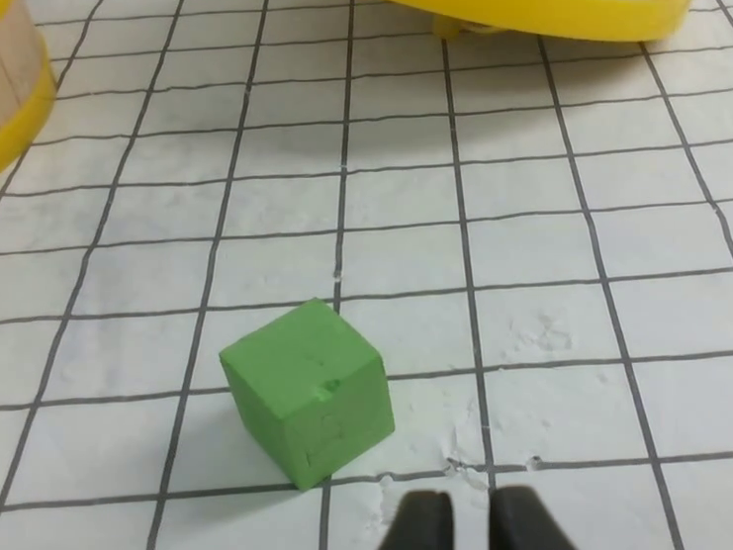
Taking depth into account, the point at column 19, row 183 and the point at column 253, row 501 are 8.5 inches apart.
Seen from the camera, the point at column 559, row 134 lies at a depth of 15.5 inches.
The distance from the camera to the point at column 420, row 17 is 19.4 inches.
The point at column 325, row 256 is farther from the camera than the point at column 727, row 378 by 2.8 inches.
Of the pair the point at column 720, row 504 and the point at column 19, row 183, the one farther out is the point at column 19, row 183.
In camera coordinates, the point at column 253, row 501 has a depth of 10.4 inches.
